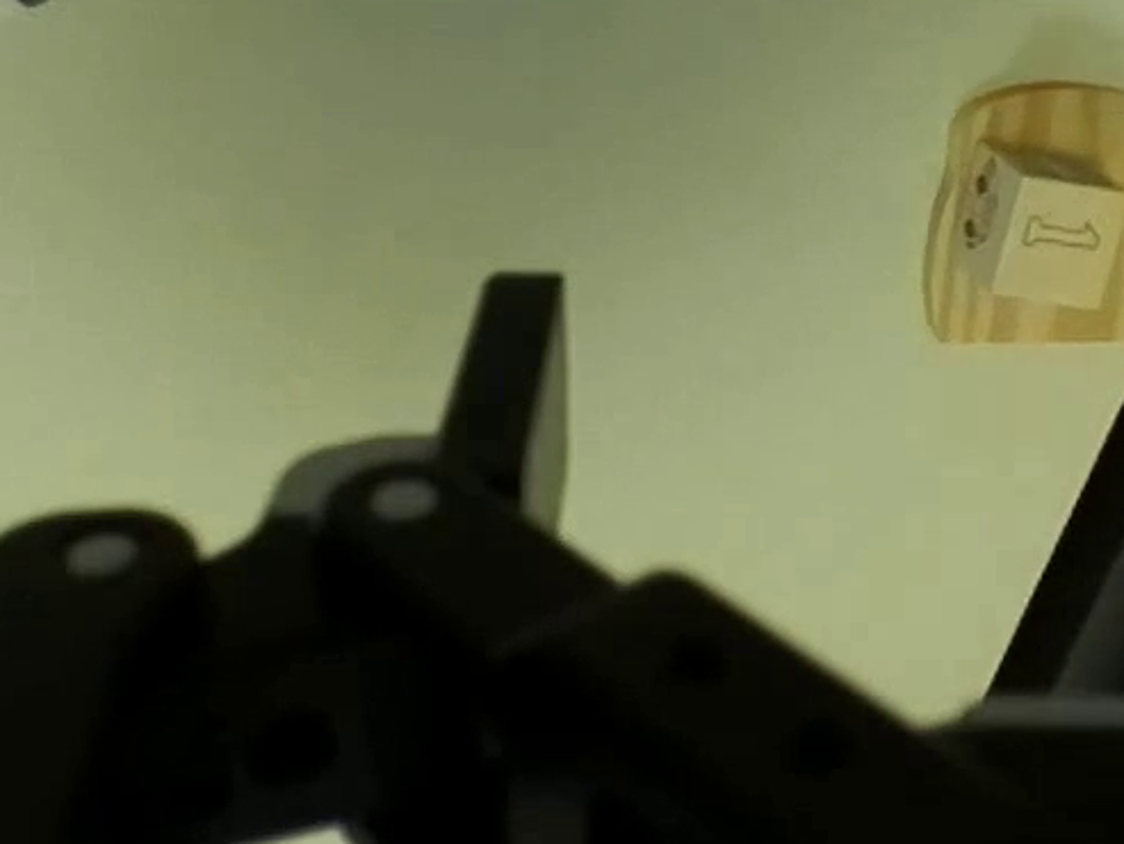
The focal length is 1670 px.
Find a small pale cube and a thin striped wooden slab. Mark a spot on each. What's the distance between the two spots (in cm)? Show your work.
Small pale cube: at (1045, 215), depth ≈ 39.9 cm
Thin striped wooden slab: at (1106, 128), depth ≈ 43.1 cm
Offset across the image ≈ 3.1 cm
Depth offset = 43.1 - 39.9 = 3.2 cm
Straight-line distance = √(offset across the image² + depth offset²) = √(3.1² + 3.2²) = 4.5 cm
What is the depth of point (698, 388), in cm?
44.0
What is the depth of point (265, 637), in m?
0.110
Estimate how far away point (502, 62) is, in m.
0.401
